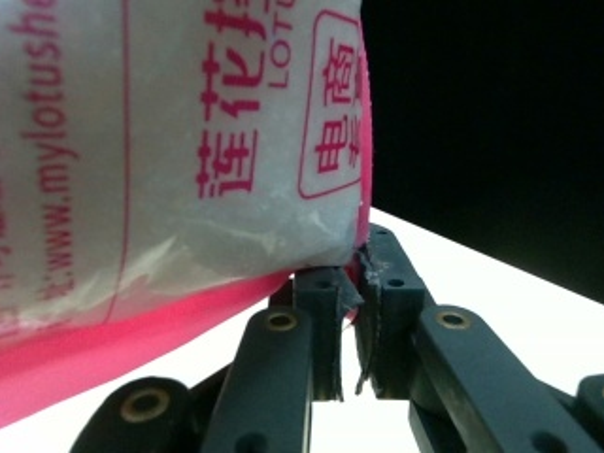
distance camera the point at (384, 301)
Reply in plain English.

It's 7.5 cm away.

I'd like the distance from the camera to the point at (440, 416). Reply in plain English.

Around 6.9 cm.

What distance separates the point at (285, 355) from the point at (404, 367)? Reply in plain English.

roughly 3.0 cm

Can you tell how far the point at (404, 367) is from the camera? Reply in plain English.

The camera is 8.0 cm from the point at (404, 367).

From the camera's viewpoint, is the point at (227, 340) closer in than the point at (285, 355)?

No.

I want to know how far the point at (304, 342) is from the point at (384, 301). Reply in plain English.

Roughly 1.8 cm.

